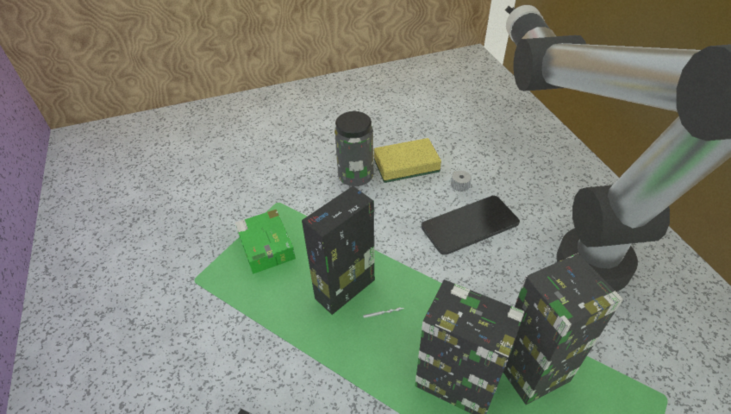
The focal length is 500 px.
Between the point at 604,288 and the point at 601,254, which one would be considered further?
the point at 601,254

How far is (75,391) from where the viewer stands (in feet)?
2.164

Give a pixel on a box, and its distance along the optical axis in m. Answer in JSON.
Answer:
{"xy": [465, 347], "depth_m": 0.527}

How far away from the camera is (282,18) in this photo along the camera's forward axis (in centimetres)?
105.8

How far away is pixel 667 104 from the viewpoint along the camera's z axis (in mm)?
540

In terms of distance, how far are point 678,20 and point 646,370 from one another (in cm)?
57.3

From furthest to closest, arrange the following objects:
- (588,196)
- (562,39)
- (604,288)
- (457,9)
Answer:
(457,9) > (562,39) > (588,196) > (604,288)

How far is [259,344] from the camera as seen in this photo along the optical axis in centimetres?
70.1

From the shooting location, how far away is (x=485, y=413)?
1.990 ft

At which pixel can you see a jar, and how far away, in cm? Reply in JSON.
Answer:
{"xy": [354, 147], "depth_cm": 84.5}

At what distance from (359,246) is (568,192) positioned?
0.440m

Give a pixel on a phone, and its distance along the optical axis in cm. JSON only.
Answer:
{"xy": [469, 224], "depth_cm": 83.7}

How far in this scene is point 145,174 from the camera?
3.126ft

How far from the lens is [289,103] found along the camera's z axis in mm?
1108

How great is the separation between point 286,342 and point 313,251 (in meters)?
0.151

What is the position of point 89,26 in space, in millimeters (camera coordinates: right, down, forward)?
(-525, -343, 944)

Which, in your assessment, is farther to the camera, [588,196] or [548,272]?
[588,196]

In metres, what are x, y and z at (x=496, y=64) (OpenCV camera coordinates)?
(0.316, -0.346, 1.203)

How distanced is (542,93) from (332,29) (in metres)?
0.540

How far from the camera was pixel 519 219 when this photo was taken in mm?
845
